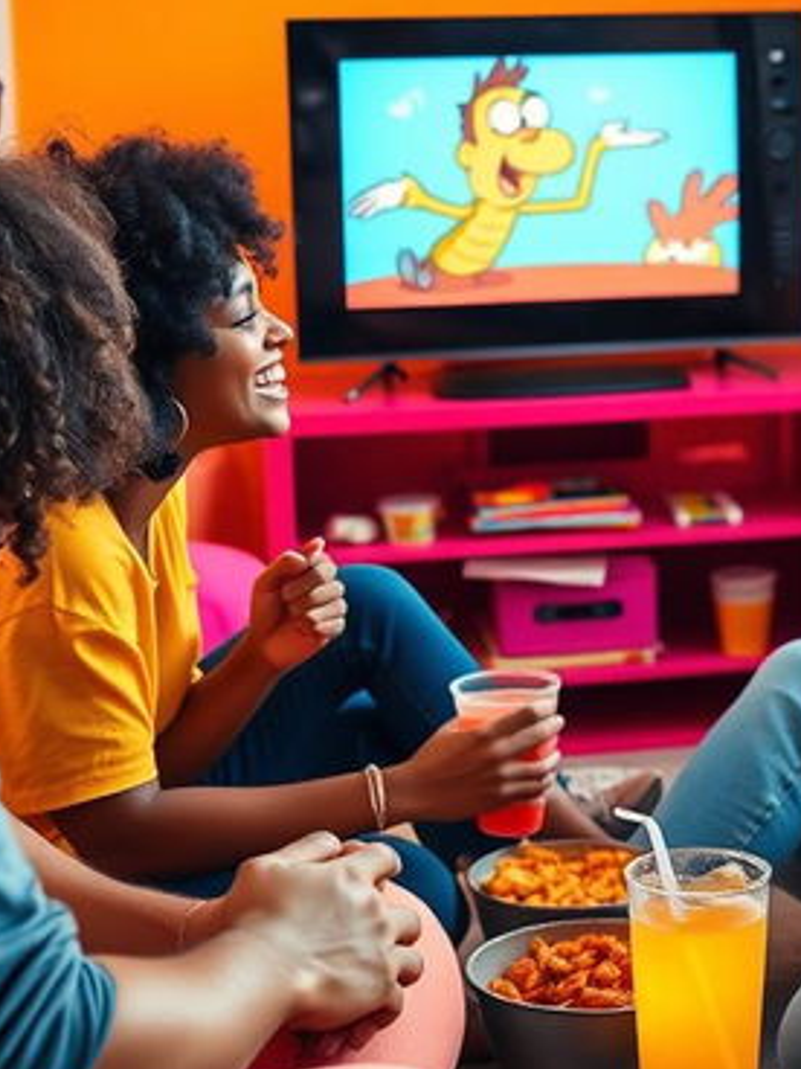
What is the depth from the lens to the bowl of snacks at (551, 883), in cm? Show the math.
Edges: (465, 885), (636, 857)
Physical span across the line of sight ≈ 19.4 cm
Span in the image = √((636 − 465)² + (885 − 857)²) = 173 px
Focal length ≈ 2340 px
Depth = focal length × physical span / span in the image = 2340 × 19.4 / 173 = 262.4 cm
